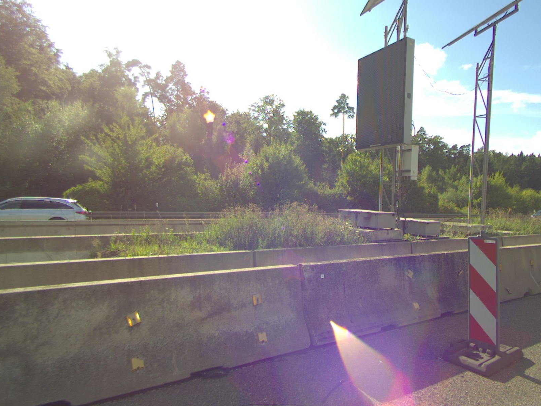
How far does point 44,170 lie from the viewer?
3563 cm

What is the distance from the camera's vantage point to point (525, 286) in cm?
610

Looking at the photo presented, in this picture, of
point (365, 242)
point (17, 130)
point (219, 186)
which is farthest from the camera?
point (17, 130)

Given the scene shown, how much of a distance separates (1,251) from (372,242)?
589cm

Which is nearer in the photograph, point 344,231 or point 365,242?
point 365,242

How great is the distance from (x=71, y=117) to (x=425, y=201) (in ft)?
143

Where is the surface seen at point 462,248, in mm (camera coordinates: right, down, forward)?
(2054, 465, 3549)

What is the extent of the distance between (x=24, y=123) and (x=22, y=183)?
21.4 feet

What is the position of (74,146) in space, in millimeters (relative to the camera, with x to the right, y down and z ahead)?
(-21613, -6010, 36858)

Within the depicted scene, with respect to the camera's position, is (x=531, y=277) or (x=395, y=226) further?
(x=395, y=226)

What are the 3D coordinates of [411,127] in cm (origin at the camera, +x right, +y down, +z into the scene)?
(298, -153, 706)

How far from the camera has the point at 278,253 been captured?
200 inches

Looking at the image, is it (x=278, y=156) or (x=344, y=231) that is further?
(x=278, y=156)

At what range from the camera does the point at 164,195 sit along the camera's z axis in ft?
83.9

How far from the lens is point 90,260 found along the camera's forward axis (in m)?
4.85

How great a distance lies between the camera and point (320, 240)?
18.8 ft

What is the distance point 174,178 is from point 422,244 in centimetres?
2482

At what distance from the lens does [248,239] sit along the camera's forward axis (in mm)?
5569

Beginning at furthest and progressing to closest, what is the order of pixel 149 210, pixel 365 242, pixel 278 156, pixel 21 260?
pixel 278 156 → pixel 149 210 → pixel 365 242 → pixel 21 260

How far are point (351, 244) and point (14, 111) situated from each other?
43964 mm

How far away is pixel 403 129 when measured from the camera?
6.78m

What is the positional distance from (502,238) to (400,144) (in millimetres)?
3681

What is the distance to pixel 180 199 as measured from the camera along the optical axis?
25687 millimetres
